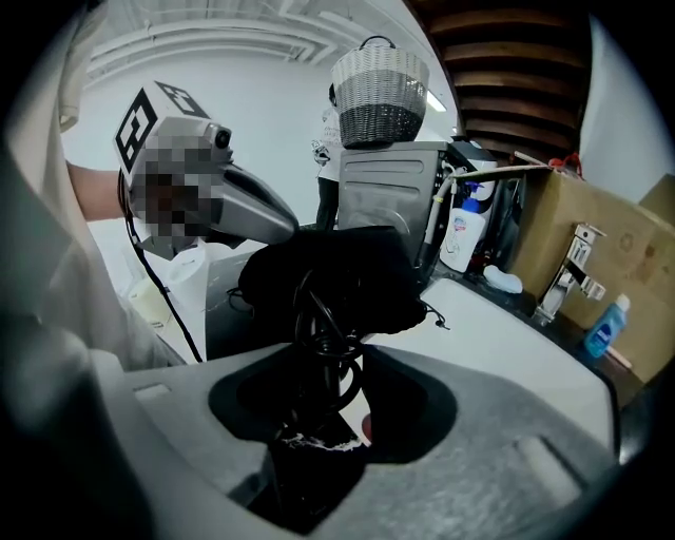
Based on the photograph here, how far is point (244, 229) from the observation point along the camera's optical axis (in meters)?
0.101

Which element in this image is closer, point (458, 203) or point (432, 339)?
point (432, 339)

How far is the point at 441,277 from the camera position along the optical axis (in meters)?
0.265

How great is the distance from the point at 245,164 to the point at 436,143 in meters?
1.757

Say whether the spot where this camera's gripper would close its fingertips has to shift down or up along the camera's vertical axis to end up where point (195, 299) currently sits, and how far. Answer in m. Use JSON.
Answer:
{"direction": "down", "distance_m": 0.235}

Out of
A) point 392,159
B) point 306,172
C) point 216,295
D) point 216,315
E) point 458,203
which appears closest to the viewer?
point 216,315

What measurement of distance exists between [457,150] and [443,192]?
18.6 cm

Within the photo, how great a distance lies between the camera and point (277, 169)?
1613 millimetres

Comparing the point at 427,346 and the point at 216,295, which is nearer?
the point at 427,346

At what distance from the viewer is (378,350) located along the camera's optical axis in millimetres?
83

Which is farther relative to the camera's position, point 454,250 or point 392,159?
point 392,159

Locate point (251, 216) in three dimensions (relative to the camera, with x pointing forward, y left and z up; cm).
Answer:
(10.0, 5.7, 3.4)

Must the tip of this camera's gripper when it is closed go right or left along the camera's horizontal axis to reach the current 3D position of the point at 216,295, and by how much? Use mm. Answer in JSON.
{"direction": "left", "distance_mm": 162}

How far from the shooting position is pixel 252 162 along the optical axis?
56.19 inches

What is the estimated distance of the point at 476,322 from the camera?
0.667ft

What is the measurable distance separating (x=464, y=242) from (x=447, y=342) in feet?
0.613

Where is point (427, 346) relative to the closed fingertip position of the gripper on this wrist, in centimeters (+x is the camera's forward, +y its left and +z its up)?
(6.7, -12.5, -4.8)

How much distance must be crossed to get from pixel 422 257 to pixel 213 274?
1.356ft

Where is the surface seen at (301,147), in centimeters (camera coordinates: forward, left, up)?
(162.8, 39.2, 142.5)

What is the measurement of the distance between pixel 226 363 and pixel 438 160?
629mm

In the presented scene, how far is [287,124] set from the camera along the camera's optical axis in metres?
1.413

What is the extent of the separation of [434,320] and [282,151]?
6.763 ft

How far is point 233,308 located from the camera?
0.594 ft

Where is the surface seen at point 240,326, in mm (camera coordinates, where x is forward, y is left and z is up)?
(159, 105, -67)

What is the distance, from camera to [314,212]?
7.026ft

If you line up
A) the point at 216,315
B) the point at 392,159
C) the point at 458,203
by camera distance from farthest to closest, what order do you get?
1. the point at 392,159
2. the point at 458,203
3. the point at 216,315

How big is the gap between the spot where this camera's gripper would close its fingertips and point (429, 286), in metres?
0.212
